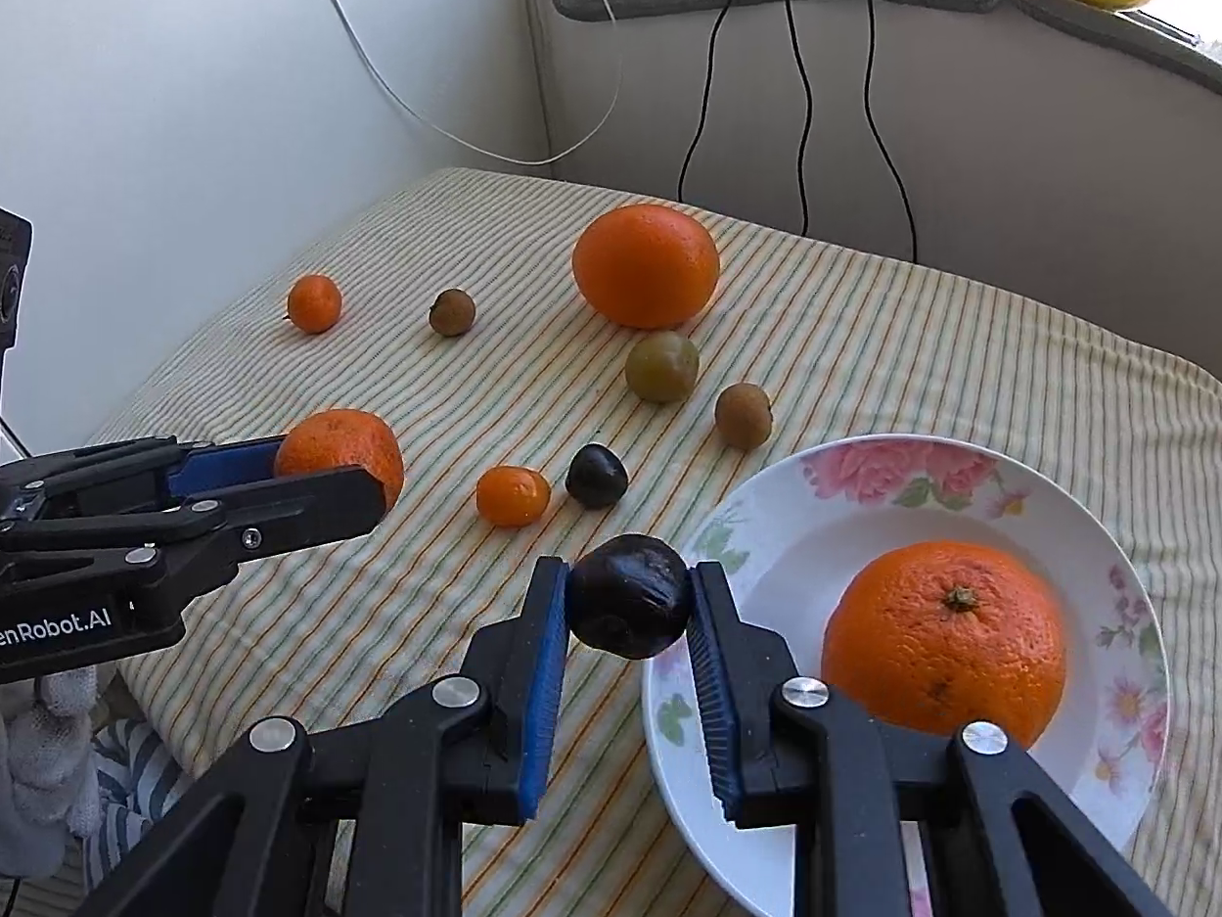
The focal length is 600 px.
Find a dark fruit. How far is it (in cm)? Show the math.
Pixel: (627, 609)
Opposite edges: (629, 533), (629, 660)
Span in the image = 660 - 533 = 127 px
Physical span ≈ 2.7 cm
Distance from the camera = focal length * physical span / span in the image = 600 * 2.7 / 127 = 12.8 cm
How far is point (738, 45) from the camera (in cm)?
43.6
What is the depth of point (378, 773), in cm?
6.6
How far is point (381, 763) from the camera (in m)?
0.068
